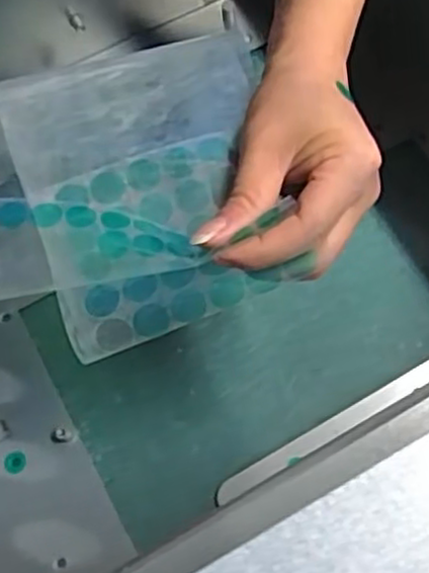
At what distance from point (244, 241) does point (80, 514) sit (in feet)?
0.64

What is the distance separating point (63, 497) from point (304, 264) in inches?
7.88

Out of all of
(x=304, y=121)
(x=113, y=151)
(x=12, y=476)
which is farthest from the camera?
(x=12, y=476)

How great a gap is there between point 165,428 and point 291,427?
0.232 feet

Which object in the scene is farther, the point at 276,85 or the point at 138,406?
the point at 138,406

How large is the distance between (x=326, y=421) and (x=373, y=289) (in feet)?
0.28

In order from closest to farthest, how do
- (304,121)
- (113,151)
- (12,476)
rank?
(304,121), (113,151), (12,476)

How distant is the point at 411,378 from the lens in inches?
15.87

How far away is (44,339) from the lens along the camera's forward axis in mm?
433

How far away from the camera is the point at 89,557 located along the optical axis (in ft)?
1.26

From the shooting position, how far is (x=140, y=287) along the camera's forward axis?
0.30 metres

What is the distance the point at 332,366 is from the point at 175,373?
3.56 inches

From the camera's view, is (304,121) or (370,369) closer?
(304,121)

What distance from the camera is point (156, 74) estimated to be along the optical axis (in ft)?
1.11

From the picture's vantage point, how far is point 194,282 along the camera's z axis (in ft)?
0.97

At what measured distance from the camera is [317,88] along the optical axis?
298 mm

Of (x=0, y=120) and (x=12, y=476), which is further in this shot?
(x=12, y=476)

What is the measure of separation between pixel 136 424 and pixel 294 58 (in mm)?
216

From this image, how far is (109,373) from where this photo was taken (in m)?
0.42

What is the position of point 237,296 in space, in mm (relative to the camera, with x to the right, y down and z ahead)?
(9, 4, 292)

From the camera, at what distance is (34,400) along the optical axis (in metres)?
0.42

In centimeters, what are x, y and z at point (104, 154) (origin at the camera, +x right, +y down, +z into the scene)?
(-4.7, -5.7, 31.9)

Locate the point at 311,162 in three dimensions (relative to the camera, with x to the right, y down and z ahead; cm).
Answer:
(3.8, -4.9, 28.6)
